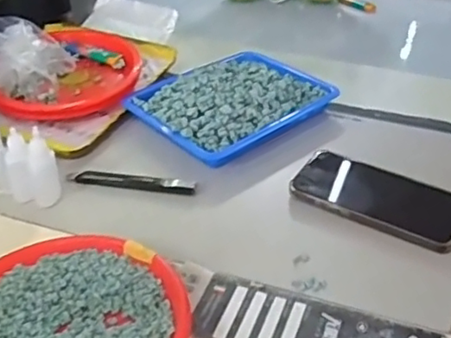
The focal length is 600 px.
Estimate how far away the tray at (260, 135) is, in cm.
72.1
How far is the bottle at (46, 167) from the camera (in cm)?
56.8
